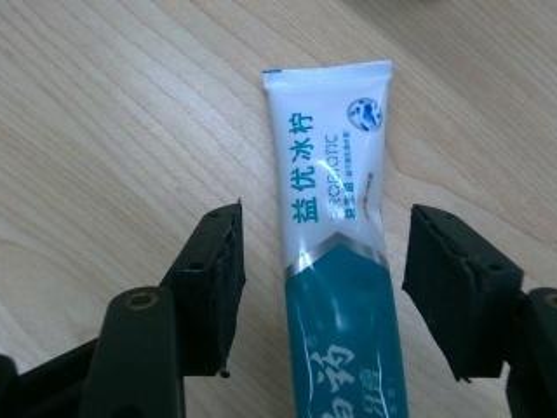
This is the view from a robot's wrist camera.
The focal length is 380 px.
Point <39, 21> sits 15.2 centimeters from the camera.
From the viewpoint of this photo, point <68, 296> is 13.4 centimeters away.
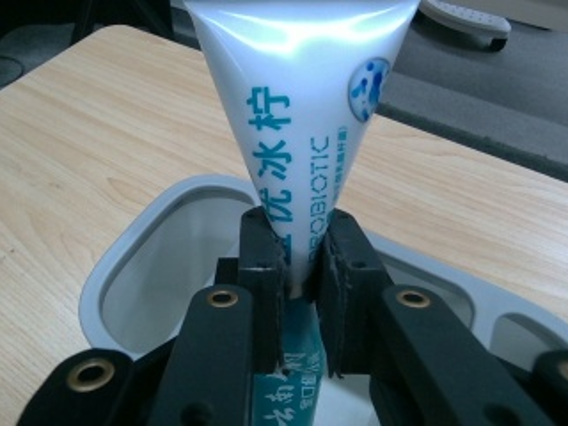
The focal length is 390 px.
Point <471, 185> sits 31.3 centimeters from the camera.
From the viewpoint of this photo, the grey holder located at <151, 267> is 14.6 centimeters away.
